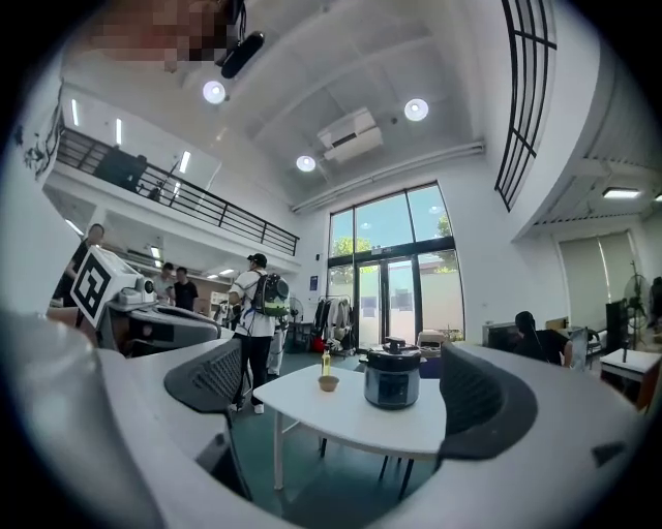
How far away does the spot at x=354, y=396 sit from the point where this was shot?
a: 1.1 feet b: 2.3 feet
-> b
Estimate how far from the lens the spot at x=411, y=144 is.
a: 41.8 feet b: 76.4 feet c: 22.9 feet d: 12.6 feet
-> d
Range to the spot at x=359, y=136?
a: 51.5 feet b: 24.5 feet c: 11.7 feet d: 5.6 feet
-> c
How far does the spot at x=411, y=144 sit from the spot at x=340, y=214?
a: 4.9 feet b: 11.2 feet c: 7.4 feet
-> b
